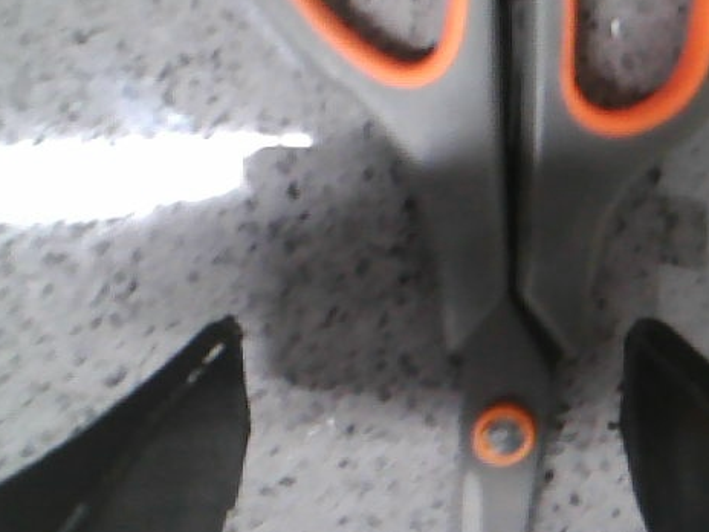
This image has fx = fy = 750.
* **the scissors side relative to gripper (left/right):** Right
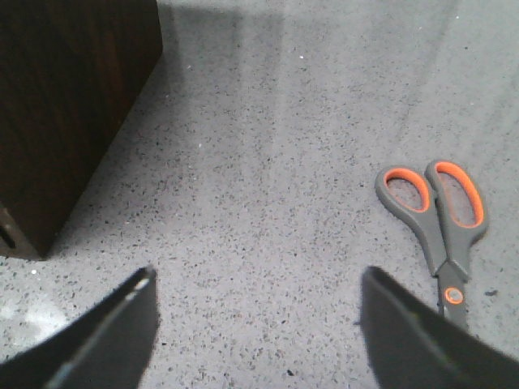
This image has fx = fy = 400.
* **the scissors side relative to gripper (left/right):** Right
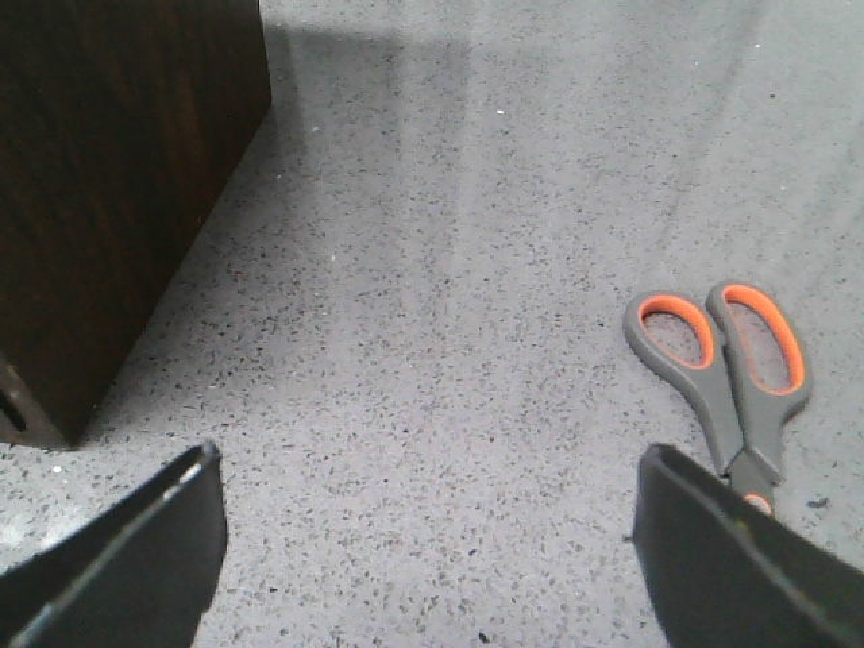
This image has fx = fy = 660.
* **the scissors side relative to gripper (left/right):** Right
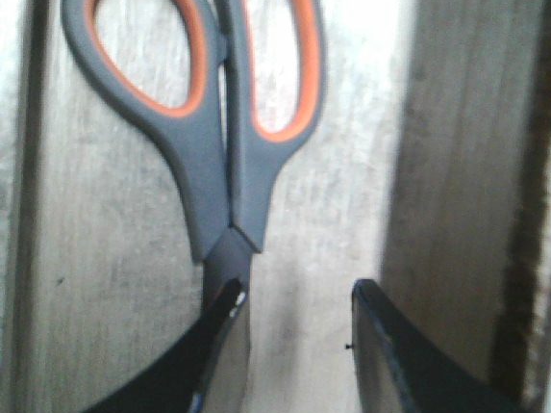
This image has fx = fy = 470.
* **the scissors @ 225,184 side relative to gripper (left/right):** Left
